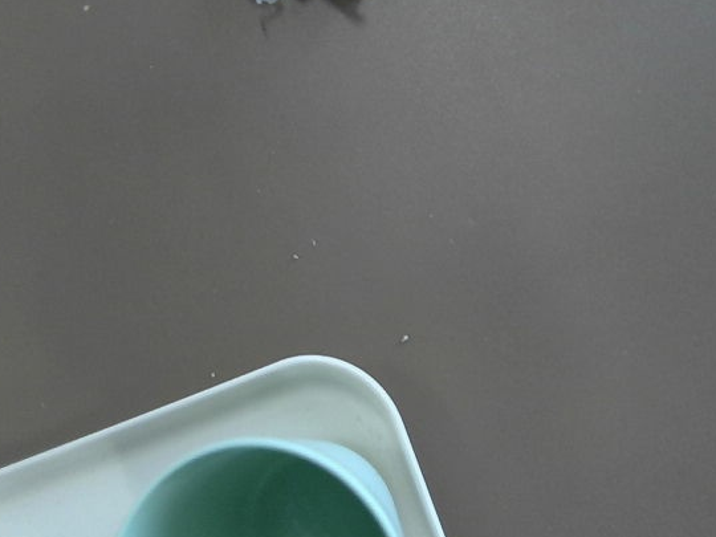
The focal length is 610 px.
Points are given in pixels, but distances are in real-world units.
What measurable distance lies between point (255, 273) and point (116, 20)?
0.433ft

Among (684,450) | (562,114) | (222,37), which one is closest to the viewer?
(684,450)

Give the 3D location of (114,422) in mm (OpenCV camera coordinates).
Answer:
(-97, 61, 243)

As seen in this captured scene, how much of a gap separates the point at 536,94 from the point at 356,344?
0.118 meters

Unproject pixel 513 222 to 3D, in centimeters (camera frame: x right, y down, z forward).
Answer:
(5.8, -1.7, 23.2)

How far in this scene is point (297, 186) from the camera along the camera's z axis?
0.245 meters

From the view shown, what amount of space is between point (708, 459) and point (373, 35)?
0.199 metres

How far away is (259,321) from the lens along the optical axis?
240 millimetres

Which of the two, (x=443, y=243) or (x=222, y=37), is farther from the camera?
(x=222, y=37)

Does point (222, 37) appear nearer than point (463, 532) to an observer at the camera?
No

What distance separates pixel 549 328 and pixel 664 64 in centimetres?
10.8

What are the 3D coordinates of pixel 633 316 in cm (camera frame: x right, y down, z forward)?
(9.8, 1.7, 22.2)

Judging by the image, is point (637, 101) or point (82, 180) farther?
point (82, 180)

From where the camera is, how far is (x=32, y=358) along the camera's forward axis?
0.825 feet

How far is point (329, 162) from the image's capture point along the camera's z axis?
24.5 centimetres

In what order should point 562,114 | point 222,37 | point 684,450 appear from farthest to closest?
point 222,37 > point 562,114 > point 684,450

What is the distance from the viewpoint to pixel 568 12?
9.39 inches

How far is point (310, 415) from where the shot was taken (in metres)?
0.232

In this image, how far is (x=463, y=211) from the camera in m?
0.235

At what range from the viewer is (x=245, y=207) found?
0.247 metres

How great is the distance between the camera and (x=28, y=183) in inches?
10.32

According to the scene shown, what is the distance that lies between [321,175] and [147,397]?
112 millimetres

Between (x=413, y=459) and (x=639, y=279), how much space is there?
0.104m
